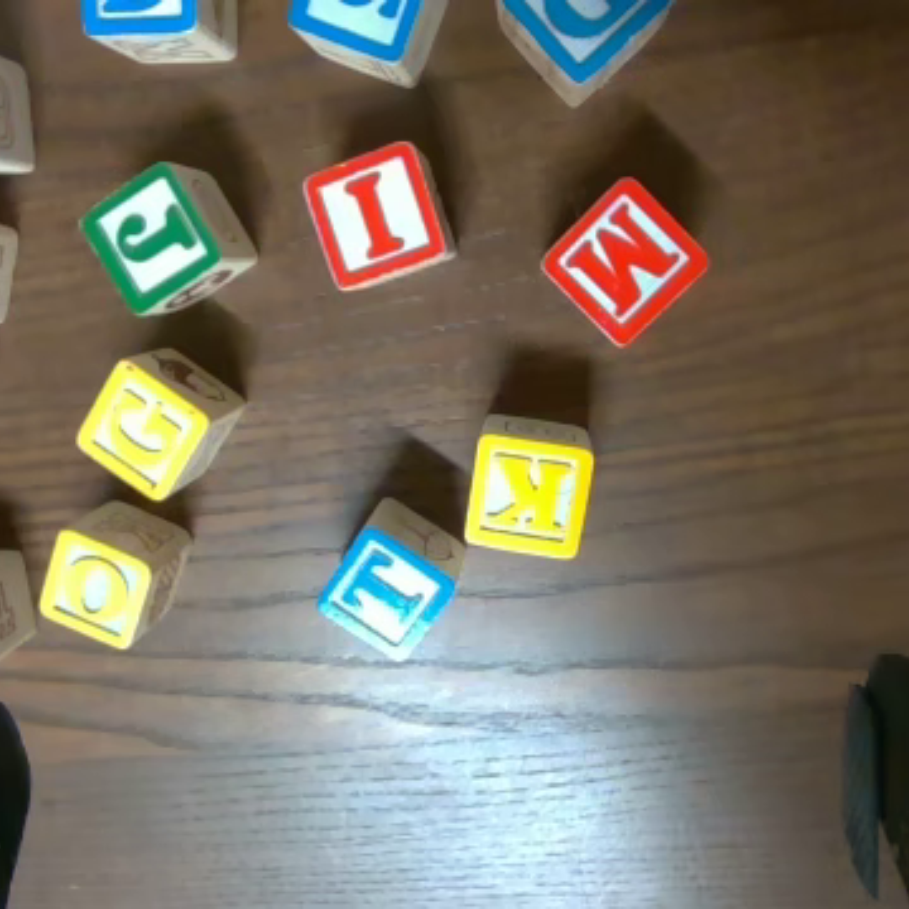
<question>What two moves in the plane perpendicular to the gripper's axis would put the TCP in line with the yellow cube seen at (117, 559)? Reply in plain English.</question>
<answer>To center the yellow cube seen at (117, 559) on the tool axis, the gripper moves 8.7 cm left and 5.5 cm down.</answer>
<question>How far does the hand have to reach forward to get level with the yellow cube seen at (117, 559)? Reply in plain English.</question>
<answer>In the pointing direction, the distance still to close between the jaws and the yellow cube seen at (117, 559) is 12.9 cm.</answer>
